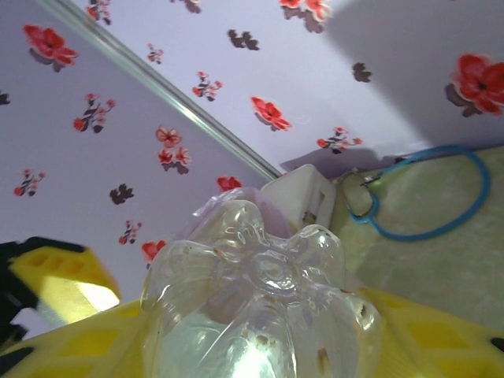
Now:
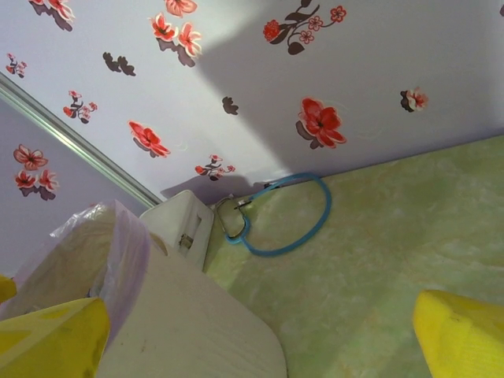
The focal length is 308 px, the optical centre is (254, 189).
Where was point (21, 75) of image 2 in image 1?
[159, 62]
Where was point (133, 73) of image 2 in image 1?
[256, 47]
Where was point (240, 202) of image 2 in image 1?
[367, 178]
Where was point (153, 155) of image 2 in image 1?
[274, 129]
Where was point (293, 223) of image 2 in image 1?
[434, 205]
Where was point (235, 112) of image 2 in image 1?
[367, 79]
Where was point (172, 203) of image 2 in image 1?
[293, 178]
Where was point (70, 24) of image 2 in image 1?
[199, 7]
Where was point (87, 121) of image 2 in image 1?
[212, 99]
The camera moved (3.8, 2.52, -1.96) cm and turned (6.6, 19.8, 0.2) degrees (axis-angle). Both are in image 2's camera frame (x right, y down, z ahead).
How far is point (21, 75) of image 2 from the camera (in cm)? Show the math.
In image 1: (159, 62)
Lens distortion: small
With the camera's turn undone = (159, 62) rotated by (-6.6, -19.8, -0.2) degrees = (30, 83)
Shift in x = 30 − 21 = 9 px, too small to triangulate
Depth ≈ 69.9 cm
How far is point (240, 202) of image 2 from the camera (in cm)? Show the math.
In image 1: (367, 178)
Lens distortion: small
With the camera's turn undone = (367, 178) rotated by (-6.6, -19.8, -0.2) degrees = (256, 213)
Shift in x = 256 − 240 = 16 px
Pixels from centre = 256 − 254 = 2 px
Depth = (focal length × move right − pixels from centre × move ahead) / shift = (308 × 3.8 − 2 × (-1.96)) / 16 = (1170.4 − (-3.92)) / 16 = 1174.32 / 16 = 73.4 cm
